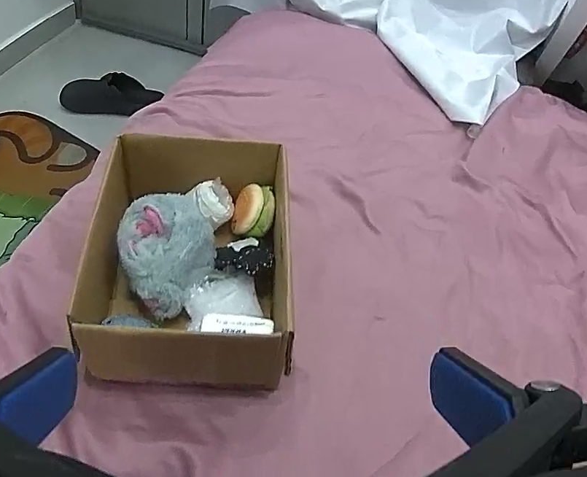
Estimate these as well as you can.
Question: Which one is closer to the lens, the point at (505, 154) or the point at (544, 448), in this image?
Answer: the point at (544, 448)

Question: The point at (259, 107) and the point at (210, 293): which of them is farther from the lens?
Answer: the point at (259, 107)

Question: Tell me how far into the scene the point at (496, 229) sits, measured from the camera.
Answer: 55.8 centimetres

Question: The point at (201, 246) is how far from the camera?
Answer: 43.8 centimetres

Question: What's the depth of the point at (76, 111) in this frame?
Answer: 132.0 centimetres

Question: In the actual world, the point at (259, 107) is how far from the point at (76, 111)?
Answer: 86.3 centimetres

